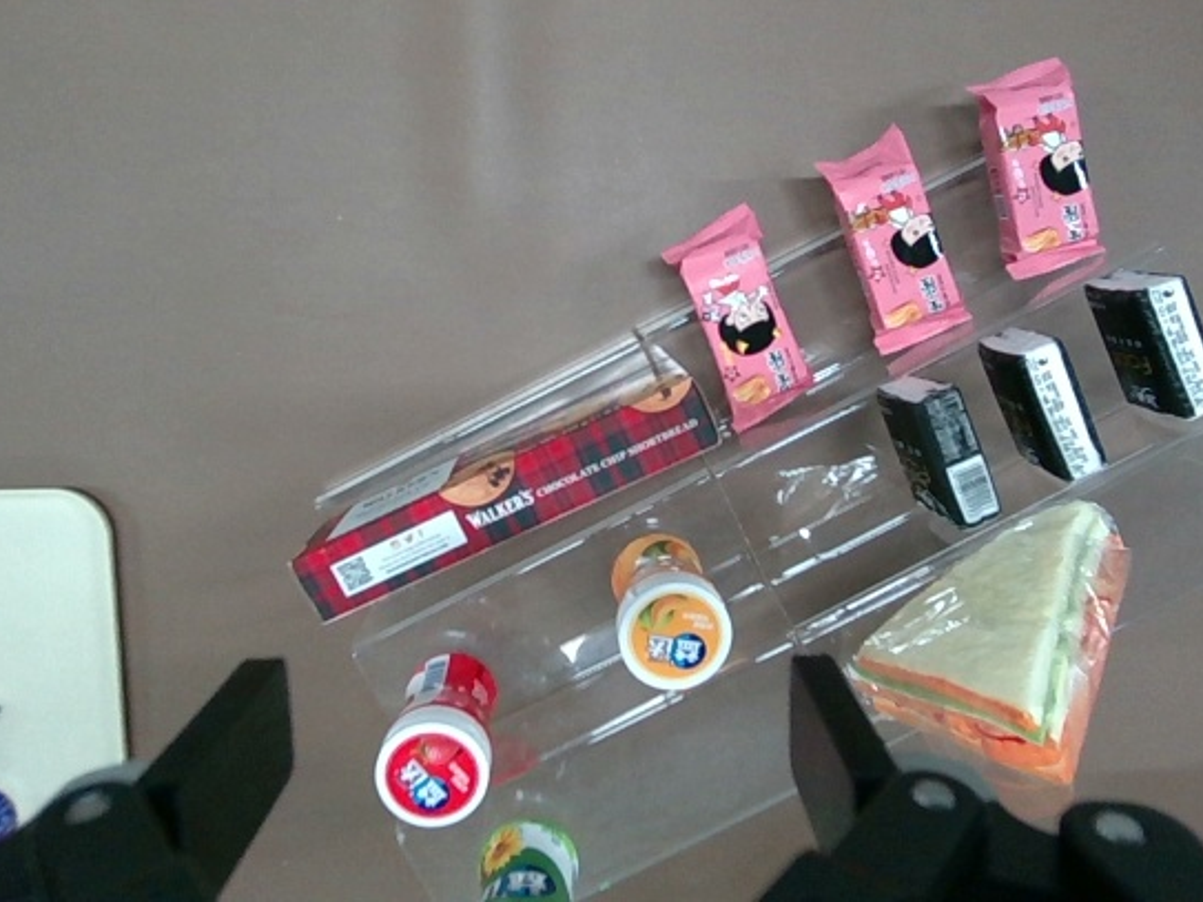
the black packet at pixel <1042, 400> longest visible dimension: 8.5 centimetres
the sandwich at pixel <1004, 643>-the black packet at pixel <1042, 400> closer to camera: The sandwich
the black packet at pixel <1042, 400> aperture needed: 4.3 centimetres
